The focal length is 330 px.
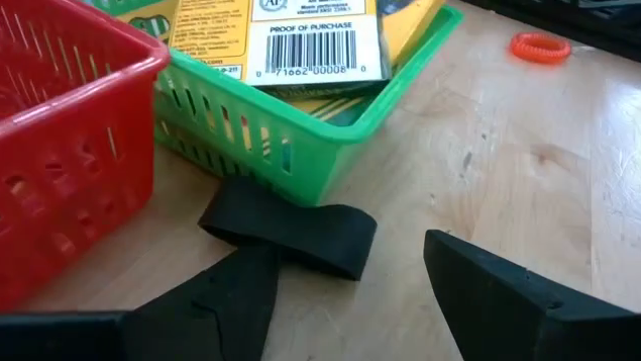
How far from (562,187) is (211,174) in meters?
0.17

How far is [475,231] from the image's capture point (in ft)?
0.43

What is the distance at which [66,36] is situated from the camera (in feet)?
0.31

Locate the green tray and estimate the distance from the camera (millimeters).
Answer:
(311, 134), 74 millimeters

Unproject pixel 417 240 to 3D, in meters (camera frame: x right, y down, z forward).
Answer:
(0.037, 0.023, 0.125)

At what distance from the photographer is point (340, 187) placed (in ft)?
0.45

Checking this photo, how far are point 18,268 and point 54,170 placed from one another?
3.2 centimetres

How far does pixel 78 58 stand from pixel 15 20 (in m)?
0.03

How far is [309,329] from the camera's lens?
9.6 centimetres

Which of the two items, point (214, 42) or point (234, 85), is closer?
point (234, 85)

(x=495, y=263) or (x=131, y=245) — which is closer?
(x=495, y=263)

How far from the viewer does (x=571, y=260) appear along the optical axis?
130 millimetres

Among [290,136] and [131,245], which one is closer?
[290,136]

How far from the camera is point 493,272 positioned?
0.07 metres

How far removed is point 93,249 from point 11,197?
0.132 feet

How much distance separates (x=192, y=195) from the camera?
122 millimetres

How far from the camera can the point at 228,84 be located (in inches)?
3.09

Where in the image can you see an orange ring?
(539, 46)

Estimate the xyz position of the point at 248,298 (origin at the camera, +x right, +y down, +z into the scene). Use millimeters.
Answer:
(-17, 27, 75)
